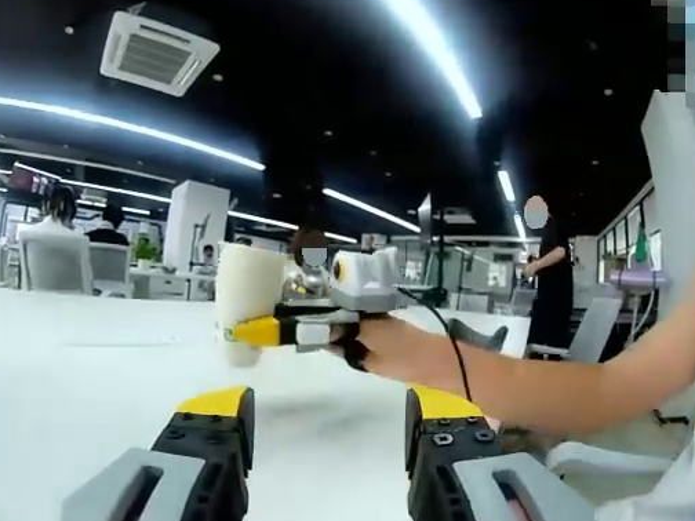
Prompt: From the camera, how far is the point at x=381, y=501?
Response: Looks like 0.18 m.

Prompt: What's the distance from my viewpoint to the point at x=510, y=141?
Response: Maybe 2.88 m.

Prompt: Is the point at x=184, y=241 in excess of 2 m from the lens? Return a boolean.
Response: true

